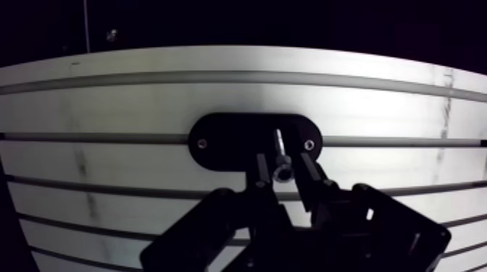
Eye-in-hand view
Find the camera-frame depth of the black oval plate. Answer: Depth: 21.0 centimetres.
